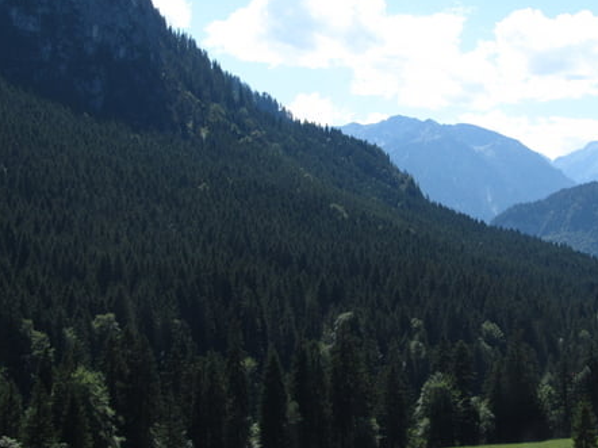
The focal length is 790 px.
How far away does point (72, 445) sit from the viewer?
80.9m

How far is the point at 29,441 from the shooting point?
79.7 meters

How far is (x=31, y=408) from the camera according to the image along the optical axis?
83191mm

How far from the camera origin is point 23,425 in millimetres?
81060

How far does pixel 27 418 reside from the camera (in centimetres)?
8104

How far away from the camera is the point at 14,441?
78.6 metres
